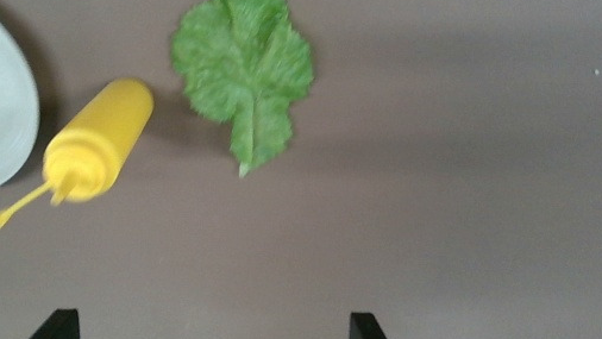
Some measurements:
Prompt: To set a cup down right next to the yellow squeeze bottle at <83, 159>, which side of the image should it go on, left or right?
Response: left

Prompt: Pushing it away from the image centre, which direction does the yellow squeeze bottle at <83, 159> go: left or right?
Response: left

